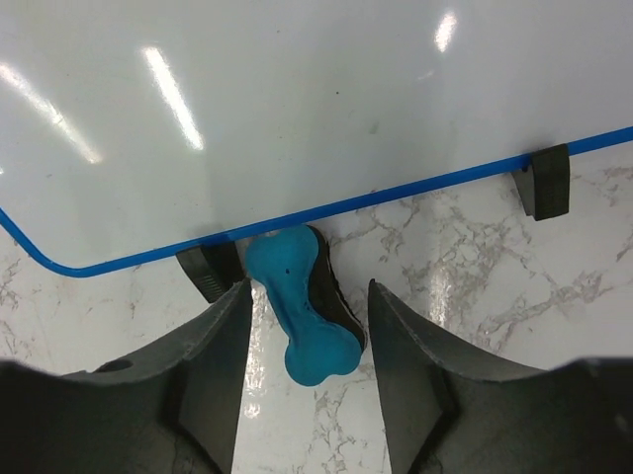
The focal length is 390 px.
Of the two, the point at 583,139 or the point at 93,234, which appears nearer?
the point at 583,139

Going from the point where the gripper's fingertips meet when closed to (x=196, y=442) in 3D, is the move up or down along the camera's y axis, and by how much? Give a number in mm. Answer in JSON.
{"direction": "down", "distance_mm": 20}

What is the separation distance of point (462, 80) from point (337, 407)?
0.173 m

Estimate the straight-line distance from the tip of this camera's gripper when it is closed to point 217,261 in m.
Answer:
0.057

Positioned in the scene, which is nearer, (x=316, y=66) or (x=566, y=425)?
(x=566, y=425)

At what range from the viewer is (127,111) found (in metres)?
0.219

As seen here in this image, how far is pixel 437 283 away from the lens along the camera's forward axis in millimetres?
187

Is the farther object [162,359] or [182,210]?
[182,210]

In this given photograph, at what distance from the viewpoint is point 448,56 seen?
0.186 meters

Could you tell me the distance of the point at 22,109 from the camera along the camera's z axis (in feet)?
0.763

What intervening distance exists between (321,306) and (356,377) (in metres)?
0.046

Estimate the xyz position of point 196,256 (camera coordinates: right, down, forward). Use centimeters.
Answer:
(-5.3, 0.8, 17.4)

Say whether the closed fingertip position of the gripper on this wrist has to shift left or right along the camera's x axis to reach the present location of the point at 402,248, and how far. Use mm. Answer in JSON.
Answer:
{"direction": "right", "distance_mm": 45}

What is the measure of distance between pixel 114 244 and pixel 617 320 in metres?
0.258

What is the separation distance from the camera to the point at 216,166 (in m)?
0.209

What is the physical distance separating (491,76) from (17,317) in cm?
29.8

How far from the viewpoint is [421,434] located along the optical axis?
7.4 cm

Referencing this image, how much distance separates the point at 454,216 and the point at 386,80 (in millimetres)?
76

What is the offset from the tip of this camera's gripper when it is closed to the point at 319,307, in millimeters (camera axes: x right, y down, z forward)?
(4, 11, 29)

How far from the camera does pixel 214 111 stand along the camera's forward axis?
0.686ft

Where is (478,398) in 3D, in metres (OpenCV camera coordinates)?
(0.021, 0.021, 0.049)

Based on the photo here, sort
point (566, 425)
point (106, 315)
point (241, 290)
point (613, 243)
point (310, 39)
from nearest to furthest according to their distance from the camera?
point (566, 425), point (241, 290), point (613, 243), point (310, 39), point (106, 315)

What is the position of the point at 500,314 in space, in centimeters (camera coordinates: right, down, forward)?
(8.8, 3.6, 18.2)

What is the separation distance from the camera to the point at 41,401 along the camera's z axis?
0.127 feet

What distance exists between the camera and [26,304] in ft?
0.761

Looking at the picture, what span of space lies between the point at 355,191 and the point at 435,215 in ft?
0.134

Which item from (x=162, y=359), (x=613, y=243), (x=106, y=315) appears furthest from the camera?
(x=106, y=315)
